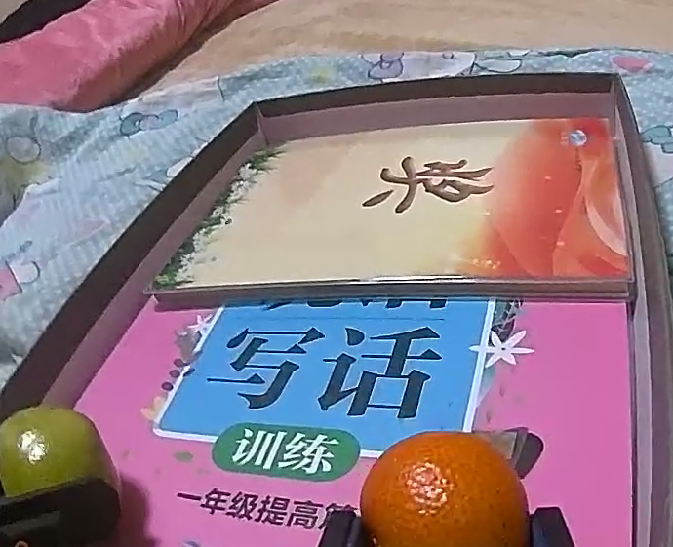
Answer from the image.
The camera is separated from the orange near (x=443, y=523) by 3.8 inches.
Along the depth axis, point (x=108, y=240) lies beyond point (x=242, y=545) by 6.9 inches.
Point (x=36, y=223) has a depth from the camera of 15.4 inches.
Measured in 3D, the distance from point (x=550, y=13) to the orange near (x=443, y=523) is 22.8 inches.
The scene depth at point (x=584, y=10) is 21.2 inches.
Point (x=108, y=240) and point (x=598, y=451) sit about 11.2 inches from each other.
